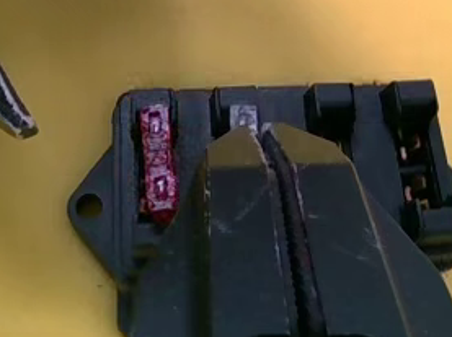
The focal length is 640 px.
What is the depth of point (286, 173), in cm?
8.0
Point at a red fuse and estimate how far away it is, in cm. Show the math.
Location: (157, 131)
Edges: (156, 104), (160, 223)
Apparent span = √((160 - 156)² + (223 - 104)²) = 119 px
Actual span ≈ 2.4 cm
Depth = focal length · actual span / apparent span = 640 · 2.4 / 119 = 12.9 cm
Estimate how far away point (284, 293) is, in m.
0.061
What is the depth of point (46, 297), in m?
0.123
